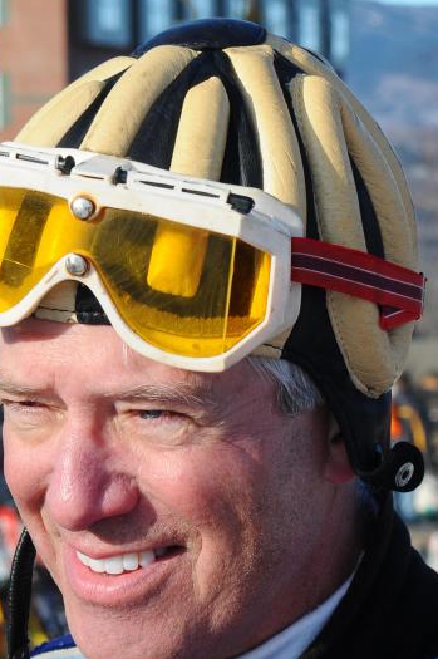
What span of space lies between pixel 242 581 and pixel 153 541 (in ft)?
0.38

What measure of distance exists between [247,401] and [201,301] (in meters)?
0.12

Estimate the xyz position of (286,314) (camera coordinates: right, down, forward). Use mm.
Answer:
(76, -17, 1594)

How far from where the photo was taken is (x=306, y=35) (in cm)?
4777

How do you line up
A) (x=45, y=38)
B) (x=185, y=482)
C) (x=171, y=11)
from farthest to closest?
(x=171, y=11) → (x=45, y=38) → (x=185, y=482)

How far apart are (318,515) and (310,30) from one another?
158 feet

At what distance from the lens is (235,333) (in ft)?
5.15

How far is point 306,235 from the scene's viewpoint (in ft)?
5.39

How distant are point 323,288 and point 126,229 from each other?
0.24 m

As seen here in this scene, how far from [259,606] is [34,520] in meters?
0.29

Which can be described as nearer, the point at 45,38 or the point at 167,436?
the point at 167,436

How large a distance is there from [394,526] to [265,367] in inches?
12.9

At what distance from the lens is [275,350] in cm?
161

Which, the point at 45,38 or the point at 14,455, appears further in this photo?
the point at 45,38

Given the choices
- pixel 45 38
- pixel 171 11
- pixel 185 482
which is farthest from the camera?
pixel 171 11

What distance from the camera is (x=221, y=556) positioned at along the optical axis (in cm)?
158

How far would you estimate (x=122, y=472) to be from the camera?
5.14 feet

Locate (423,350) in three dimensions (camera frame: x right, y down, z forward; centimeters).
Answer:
(547, 58, 3784)

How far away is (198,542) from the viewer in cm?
157

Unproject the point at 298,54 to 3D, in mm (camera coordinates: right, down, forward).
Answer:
(101, -352, 1838)

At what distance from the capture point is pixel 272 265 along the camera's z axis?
1.59 m

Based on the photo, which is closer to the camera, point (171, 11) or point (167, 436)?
point (167, 436)

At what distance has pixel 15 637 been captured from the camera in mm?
1942
